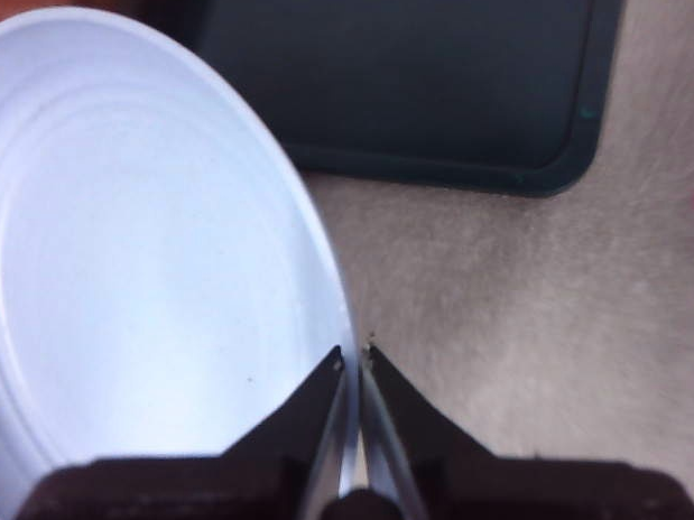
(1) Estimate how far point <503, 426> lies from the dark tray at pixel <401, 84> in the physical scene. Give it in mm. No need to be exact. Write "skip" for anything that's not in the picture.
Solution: 178 mm.
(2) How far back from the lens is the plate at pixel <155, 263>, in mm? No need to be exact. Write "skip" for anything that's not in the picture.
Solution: 173 mm.
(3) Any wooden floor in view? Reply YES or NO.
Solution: NO.
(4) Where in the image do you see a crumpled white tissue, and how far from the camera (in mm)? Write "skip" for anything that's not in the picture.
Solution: skip
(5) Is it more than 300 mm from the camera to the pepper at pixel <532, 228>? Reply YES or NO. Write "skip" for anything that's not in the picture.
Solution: skip
